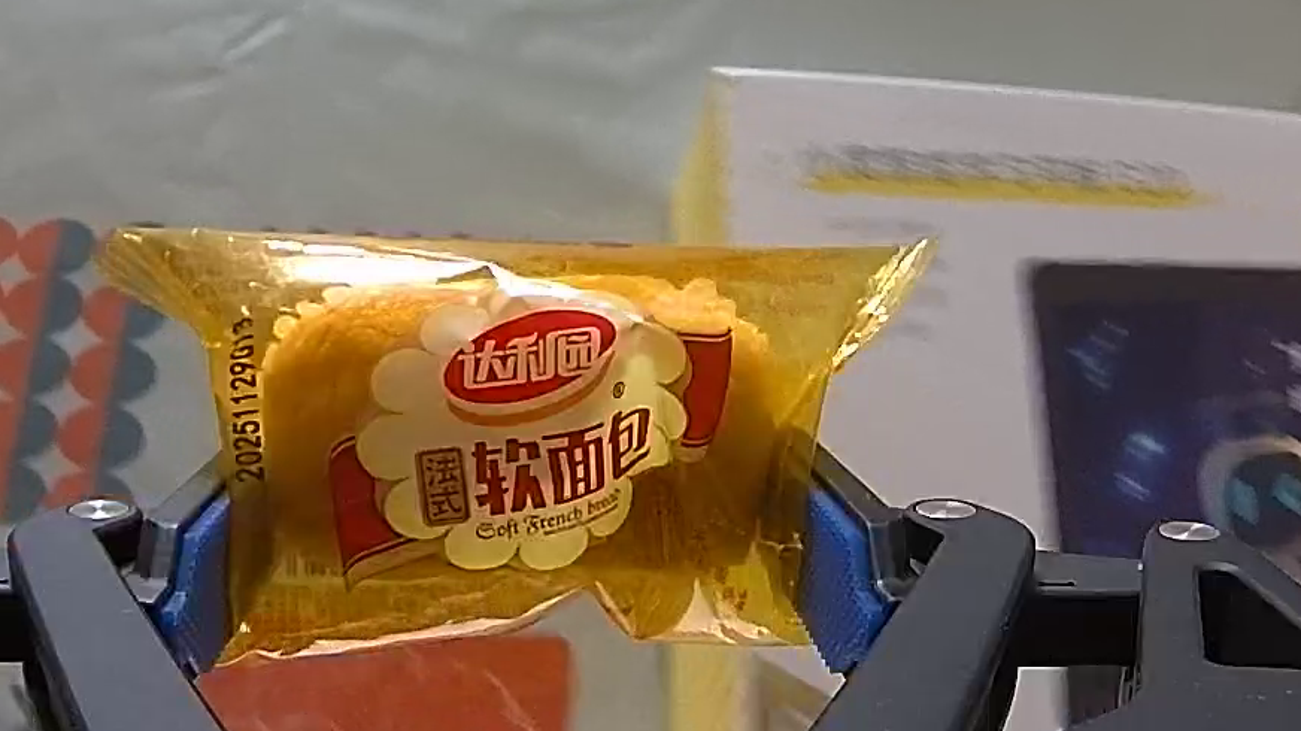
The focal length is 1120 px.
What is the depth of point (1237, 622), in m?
0.074
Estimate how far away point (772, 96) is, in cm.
25.9
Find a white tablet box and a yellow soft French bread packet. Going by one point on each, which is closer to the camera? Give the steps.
White tablet box: pixel (1168, 309), depth ≈ 23.6 cm
Yellow soft French bread packet: pixel (455, 436), depth ≈ 10.9 cm
Depths: 10.9 < 23.6
Closer: yellow soft French bread packet
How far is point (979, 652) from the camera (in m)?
0.070
